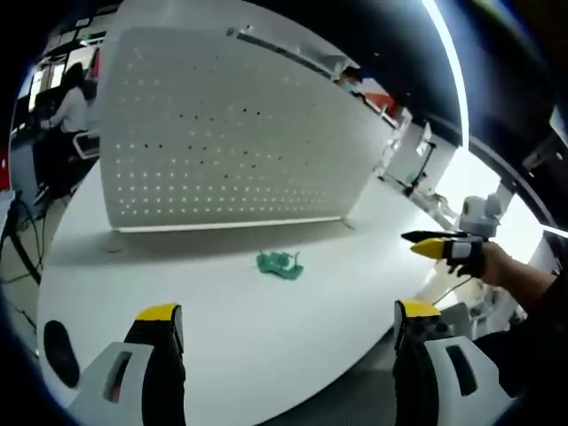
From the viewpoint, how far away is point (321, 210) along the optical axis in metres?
0.578

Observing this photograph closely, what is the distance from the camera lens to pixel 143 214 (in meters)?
0.287

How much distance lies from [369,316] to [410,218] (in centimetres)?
104.0

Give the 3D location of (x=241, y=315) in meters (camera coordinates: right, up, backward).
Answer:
(-0.071, -0.156, -0.265)

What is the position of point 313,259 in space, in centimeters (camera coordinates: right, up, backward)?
(6.4, -10.1, -43.8)

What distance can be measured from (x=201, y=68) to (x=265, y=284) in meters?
0.381

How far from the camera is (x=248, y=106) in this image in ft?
0.898

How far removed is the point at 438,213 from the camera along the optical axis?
2482 mm

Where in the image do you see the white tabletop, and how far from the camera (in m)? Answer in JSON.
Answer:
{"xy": [222, 302], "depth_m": 0.271}

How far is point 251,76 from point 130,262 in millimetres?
376

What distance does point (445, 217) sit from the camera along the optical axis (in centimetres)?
238.1

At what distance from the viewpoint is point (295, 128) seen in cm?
34.5

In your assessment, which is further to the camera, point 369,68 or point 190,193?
point 369,68

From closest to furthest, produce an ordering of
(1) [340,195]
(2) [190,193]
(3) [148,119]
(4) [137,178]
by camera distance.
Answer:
(3) [148,119], (4) [137,178], (2) [190,193], (1) [340,195]

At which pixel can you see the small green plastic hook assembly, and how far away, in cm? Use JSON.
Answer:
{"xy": [279, 264], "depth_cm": 38.1}

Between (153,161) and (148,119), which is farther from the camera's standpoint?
(153,161)

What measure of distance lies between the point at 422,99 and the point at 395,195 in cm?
351.2

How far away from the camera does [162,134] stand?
0.748ft

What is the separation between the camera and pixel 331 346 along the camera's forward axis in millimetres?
260
